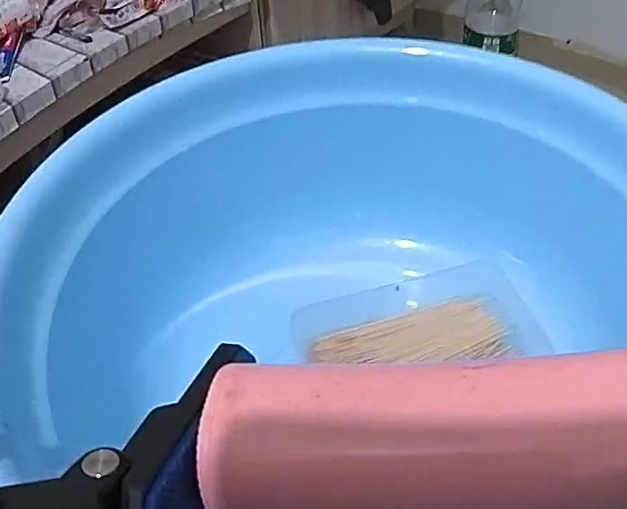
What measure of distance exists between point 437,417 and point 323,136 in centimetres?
18.4

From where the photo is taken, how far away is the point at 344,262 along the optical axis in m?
0.260

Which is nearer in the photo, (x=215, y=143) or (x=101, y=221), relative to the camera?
(x=101, y=221)

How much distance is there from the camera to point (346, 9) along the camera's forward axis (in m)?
1.265

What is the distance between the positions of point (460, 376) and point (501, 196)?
0.523 ft

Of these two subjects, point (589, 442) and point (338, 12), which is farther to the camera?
point (338, 12)

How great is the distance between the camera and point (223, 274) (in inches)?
10.16

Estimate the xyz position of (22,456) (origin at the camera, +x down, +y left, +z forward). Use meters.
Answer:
(0.053, 0.078, 0.121)

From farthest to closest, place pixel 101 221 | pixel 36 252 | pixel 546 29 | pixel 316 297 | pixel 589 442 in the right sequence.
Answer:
1. pixel 546 29
2. pixel 316 297
3. pixel 101 221
4. pixel 36 252
5. pixel 589 442

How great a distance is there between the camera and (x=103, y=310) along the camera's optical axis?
7.97 inches

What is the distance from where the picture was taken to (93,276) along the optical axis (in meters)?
0.199

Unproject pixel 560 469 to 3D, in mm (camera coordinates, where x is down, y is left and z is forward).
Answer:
(36, -38, 78)

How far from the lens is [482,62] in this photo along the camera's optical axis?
22.2cm

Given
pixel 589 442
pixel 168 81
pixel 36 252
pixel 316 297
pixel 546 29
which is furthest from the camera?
pixel 546 29

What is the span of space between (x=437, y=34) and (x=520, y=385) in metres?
1.696

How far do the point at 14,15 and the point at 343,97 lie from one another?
84.3cm

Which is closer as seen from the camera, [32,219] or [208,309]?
[32,219]

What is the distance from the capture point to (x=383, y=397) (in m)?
0.091

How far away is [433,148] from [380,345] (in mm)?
93

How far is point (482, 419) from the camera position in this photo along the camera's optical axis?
0.084 m

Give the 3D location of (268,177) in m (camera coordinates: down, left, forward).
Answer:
(-0.035, 0.021, 0.253)

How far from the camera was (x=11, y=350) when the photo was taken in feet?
0.477

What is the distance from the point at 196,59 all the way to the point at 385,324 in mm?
1065
